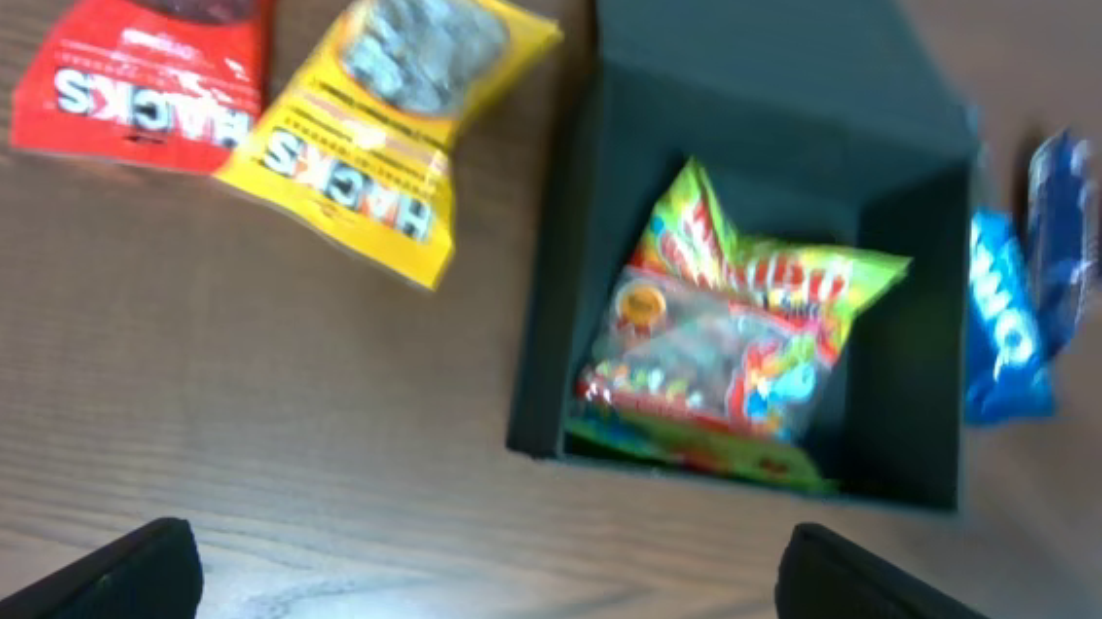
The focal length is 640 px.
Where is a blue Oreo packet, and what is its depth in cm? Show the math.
Pixel: (1009, 392)
Edges: (1009, 220), (1009, 419)
Size in the image = 419 − 220 = 199 px
Real size ≈ 11.4 cm
Depth = focal length × real size / size in the image = 640 × 11.4 / 199 = 36.7 cm
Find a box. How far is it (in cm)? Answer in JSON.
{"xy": [766, 76], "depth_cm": 29.6}
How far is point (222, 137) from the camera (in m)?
0.310
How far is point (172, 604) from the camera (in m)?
0.090
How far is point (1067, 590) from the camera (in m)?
0.376
